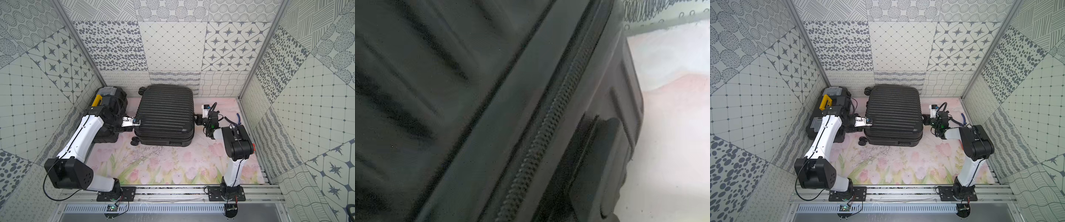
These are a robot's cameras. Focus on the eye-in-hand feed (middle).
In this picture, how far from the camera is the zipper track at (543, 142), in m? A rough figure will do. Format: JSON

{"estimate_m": 0.11}

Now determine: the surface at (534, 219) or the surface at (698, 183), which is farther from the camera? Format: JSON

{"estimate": "surface at (698, 183)"}

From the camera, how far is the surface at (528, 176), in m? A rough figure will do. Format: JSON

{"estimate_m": 0.10}

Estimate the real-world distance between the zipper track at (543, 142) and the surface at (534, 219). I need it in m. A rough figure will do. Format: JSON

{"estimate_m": 0.03}

